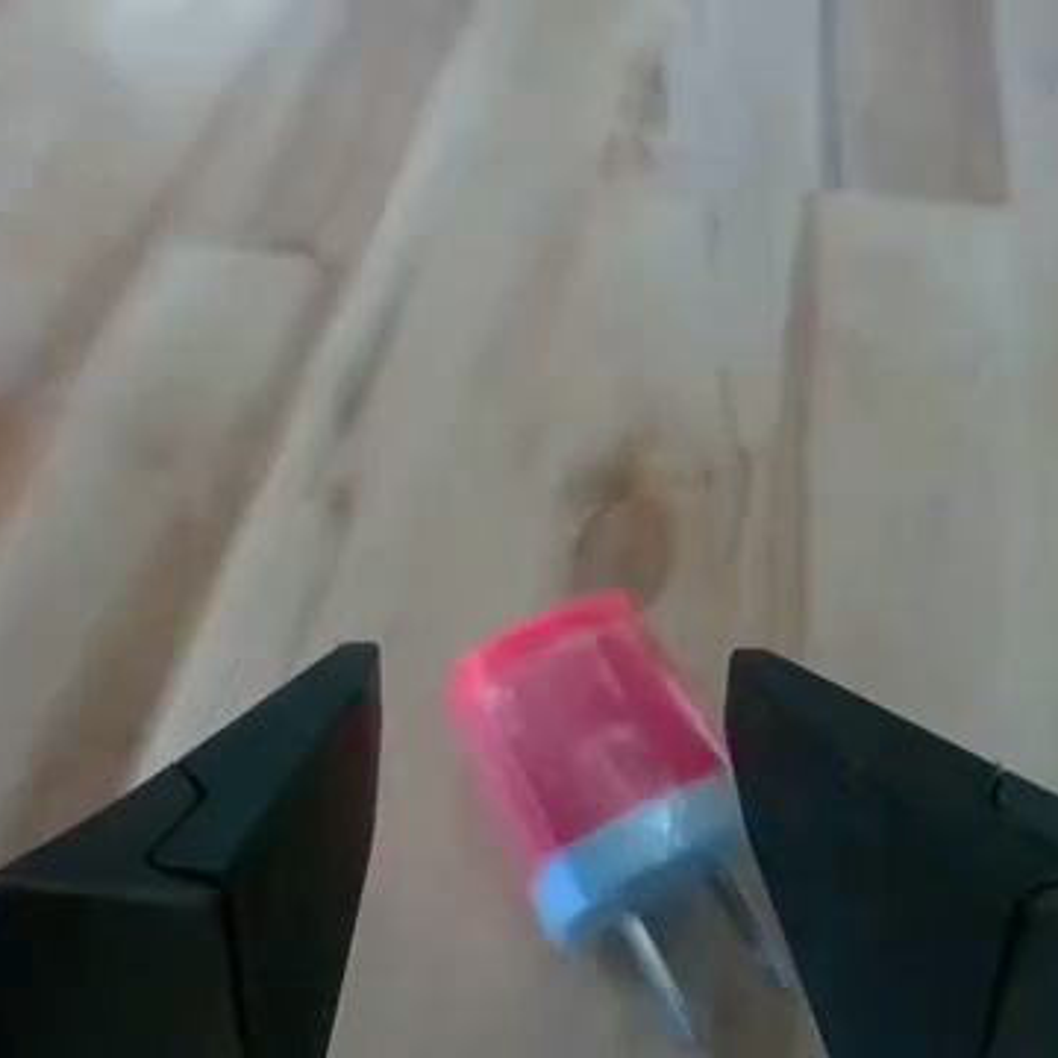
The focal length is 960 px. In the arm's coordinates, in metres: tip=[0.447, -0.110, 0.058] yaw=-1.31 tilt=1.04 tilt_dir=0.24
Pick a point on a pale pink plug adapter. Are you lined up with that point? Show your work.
Pale pink plug adapter: at (589, 771)
Where the gripper would land if lowered vertically: (546, 723)
Offset right in the picture ≈ 0.005 m
Offset up in the picture ≈ -0.005 m
Picture right, in the arm's axes = (cos(yaw), sin(yaw)) = (cos(-1.31), sin(-1.31)) = (0.258, -0.966)
Picture up, in the arm's axes = (-sin(yaw), cos(yaw)) = (0.966, 0.258)
Move = offset right × picture right + offset up × picture up = 0.005 × (0.258, -0.966) + (-0.005) × (0.966, 0.258) = (-0.004, -0.006) m
Goal = tip + move = (0.447, -0.110) + (-0.004, -0.006) = (0.443, -0.116) m
Distance to move = √((-0.004)² + (-0.006)²) = 0.007 m
Lined up (within 0.02 m)? 0.007 < 0.02, so yes
